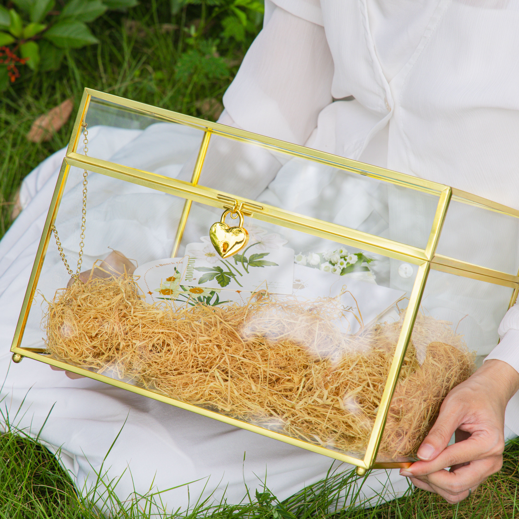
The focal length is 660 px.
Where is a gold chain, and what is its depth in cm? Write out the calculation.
Pixel: (83, 214)
Edges: (70, 275), (86, 124)
Apparent size = sqrt((86 - 70)^2 + (275 - 124)^2) = 152 px
Real size ≈ 14.5 cm
Depth = focal length * real size / apparent size = 660 * 14.5 / 152 = 63.0 cm
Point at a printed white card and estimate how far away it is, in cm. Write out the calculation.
Pixel: (177, 286)
Edges: (133, 273), (246, 301)
Apparent size = sqrt((246 - 133)^2 + (301 - 273)^2) = 116 px
Real size ≈ 10.7 cm
Depth = focal length * real size / apparent size = 660 * 10.7 / 116 = 60.9 cm
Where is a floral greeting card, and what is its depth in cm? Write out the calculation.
Pixel: (243, 265)
Edges: (188, 267), (293, 263)
Apparent size = sqrt((293 - 188)^2 + (267 - 263)^2) = 105 px
Real size ≈ 9.4 cm
Depth = focal length * real size / apparent size = 660 * 9.4 / 105 = 59.1 cm
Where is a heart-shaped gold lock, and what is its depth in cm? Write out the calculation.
Pixel: (229, 235)
Edges: (224, 257), (235, 208)
Apparent size = sqrt((235 - 224)^2 + (257 - 208)^2) = 50 px
Real size ≈ 4.5 cm
Depth = focal length * real size / apparent size = 660 * 4.5 / 50 = 59.4 cm
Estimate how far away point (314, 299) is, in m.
0.575
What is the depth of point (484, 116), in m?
0.644
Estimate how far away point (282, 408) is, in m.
0.575
